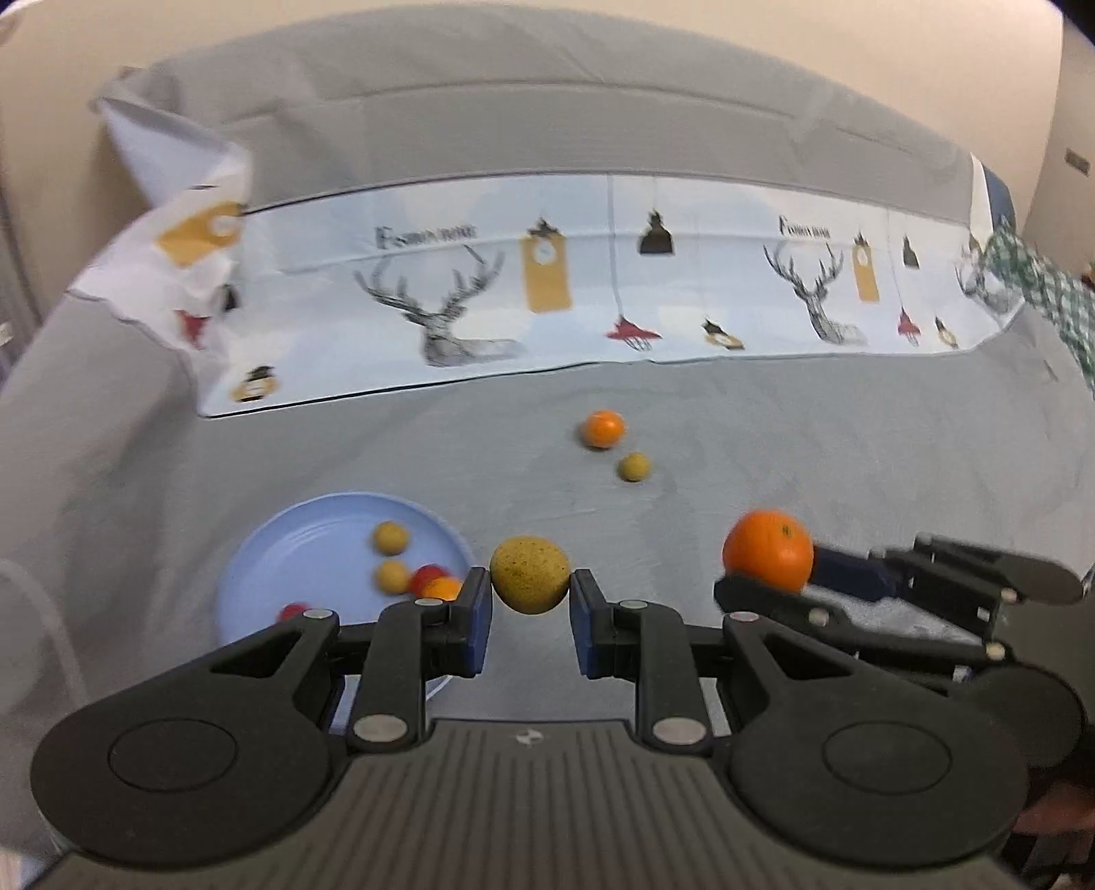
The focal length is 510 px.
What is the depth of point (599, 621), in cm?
10.5
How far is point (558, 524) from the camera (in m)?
0.43
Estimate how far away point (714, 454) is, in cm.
49.8
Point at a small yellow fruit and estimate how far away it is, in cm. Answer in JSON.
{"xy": [389, 536], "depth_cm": 37.6}
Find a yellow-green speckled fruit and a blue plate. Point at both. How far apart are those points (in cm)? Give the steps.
Yellow-green speckled fruit: at (530, 569), depth ≈ 14.4 cm
Blue plate: at (313, 554), depth ≈ 36.8 cm
Difference across the image ≈ 17.7 cm
Depth difference = 36.8 − 14.4 = 22.4 cm
Distance = √(difference across the image² + depth difference²) = √(17.7² + 22.4²) = 28.5 cm
